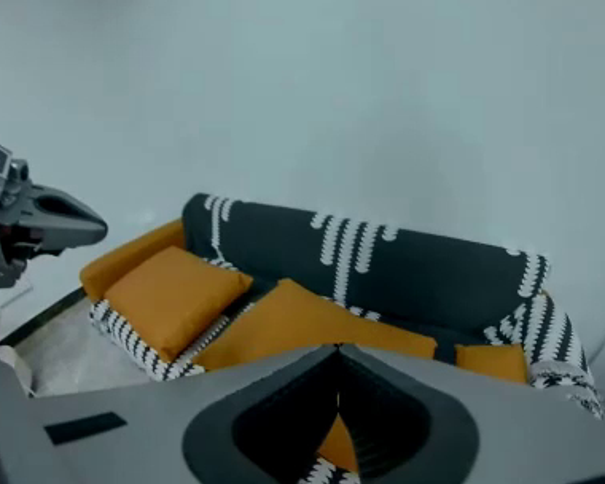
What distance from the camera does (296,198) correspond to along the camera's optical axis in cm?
88.7

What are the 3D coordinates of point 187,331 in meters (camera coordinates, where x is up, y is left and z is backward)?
(-0.260, 0.337, -0.660)

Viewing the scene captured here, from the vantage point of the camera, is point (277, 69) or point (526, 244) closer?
point (526, 244)

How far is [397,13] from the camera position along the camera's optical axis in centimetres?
44.0

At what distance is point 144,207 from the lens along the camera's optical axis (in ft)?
5.088

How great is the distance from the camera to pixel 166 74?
96.1 centimetres

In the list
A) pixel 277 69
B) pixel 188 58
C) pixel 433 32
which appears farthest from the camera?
pixel 188 58

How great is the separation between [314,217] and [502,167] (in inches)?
24.23

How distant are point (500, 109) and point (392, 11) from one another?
38.7 centimetres

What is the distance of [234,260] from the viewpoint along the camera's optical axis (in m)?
1.080

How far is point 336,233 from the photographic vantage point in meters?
0.802

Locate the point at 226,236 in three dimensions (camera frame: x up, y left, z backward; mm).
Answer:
(23, 339, -1068)

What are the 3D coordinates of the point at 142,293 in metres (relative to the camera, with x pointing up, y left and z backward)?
(-0.184, 0.561, -0.777)

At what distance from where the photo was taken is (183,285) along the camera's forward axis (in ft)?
2.582

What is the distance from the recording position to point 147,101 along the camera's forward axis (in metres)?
1.101

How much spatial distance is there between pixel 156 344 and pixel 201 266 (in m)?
0.321

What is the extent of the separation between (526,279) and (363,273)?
0.502 meters

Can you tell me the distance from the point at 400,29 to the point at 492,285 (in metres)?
0.767

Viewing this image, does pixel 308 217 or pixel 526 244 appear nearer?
pixel 526 244

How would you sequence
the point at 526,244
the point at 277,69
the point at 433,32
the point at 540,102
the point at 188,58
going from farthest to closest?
the point at 188,58 → the point at 277,69 → the point at 526,244 → the point at 433,32 → the point at 540,102

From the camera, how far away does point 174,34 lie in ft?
2.765

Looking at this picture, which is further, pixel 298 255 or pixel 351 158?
pixel 298 255

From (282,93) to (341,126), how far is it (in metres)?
0.246
